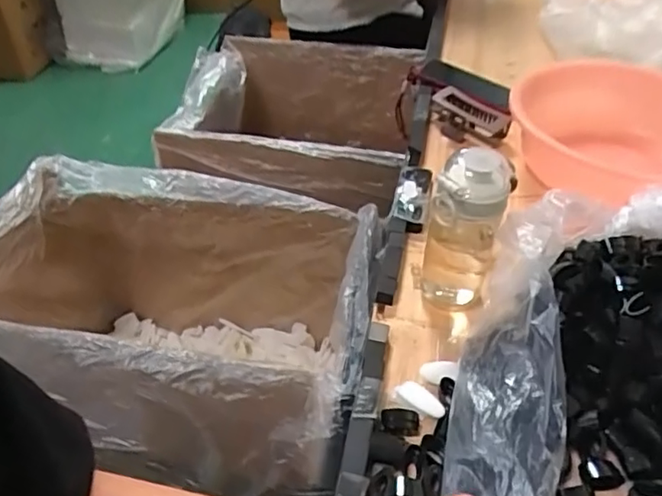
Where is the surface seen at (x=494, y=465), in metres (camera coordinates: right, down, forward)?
(0.127, 0.169, 0.453)

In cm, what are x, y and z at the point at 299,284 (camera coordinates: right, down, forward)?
(-5.6, 6.5, 104.8)

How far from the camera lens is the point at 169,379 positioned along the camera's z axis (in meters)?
0.648

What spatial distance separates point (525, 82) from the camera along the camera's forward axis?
0.918 metres

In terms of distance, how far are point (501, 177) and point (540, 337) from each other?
0.508 ft

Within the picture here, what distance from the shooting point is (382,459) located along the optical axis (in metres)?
0.500

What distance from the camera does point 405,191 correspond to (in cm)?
79.0

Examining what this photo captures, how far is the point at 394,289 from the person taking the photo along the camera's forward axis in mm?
648

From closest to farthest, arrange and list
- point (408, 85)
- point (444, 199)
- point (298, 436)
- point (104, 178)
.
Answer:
point (444, 199) → point (298, 436) → point (104, 178) → point (408, 85)

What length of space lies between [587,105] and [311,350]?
64.4 cm

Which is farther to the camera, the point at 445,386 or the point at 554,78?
the point at 554,78

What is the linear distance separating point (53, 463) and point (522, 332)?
1.275 ft

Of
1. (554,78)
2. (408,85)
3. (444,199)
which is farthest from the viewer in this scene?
(408,85)

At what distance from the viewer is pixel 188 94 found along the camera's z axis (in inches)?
50.19

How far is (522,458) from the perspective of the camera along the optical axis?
1.480 feet

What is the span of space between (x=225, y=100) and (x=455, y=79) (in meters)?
0.466

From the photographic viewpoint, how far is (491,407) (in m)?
0.487

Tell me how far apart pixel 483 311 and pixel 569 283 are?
0.298 ft

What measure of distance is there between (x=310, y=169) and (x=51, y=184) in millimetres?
433

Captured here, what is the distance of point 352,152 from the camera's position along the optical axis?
100.8cm

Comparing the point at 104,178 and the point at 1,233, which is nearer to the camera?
the point at 1,233

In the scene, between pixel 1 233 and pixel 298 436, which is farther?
pixel 1 233

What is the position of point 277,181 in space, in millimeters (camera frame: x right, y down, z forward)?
(-97, -122, 1061)
